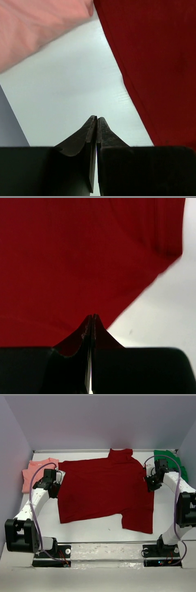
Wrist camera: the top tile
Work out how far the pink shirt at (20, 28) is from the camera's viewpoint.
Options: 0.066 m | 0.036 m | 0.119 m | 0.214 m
0.214 m
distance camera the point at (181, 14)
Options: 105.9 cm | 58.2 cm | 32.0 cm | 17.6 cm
17.6 cm
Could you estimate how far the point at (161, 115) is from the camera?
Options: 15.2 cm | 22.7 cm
22.7 cm
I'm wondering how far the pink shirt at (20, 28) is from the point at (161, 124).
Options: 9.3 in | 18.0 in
9.3 in
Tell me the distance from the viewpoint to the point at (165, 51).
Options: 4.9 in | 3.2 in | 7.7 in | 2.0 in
7.7 in
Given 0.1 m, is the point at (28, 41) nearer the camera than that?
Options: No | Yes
No
